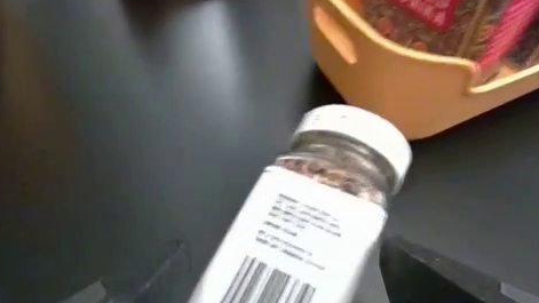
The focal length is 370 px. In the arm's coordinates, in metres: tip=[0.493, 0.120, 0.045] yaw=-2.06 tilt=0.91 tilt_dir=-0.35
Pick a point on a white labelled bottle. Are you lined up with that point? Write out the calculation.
White labelled bottle: pixel (291, 257)
Going straight down, the gripper lands at: (294, 252)
Offset right in the picture ~ 0.000 m
Offset up in the picture ~ -0.001 m
Picture right, in the arm's axes = (cos(yaw), sin(yaw)) = (cos(-2.06), sin(-2.06)) = (-0.470, -0.883)
Picture up, in the arm's axes = (-sin(yaw), cos(yaw)) = (0.883, -0.470)
Move = offset right * picture right + offset up * picture up = 0.000 * (-0.470, -0.883) + (-0.001) * (0.883, -0.470) = (-0.001, 0.000) m
New position = tip + move = (0.493, 0.120) + (-0.001, 0.000) = (0.492, 0.120) m
Distance to move = sqrt((-0.001)**2 + 0.000**2) = 0.001 m
Lined up (within 0.02 m)? 0.001 < 0.02, so yes
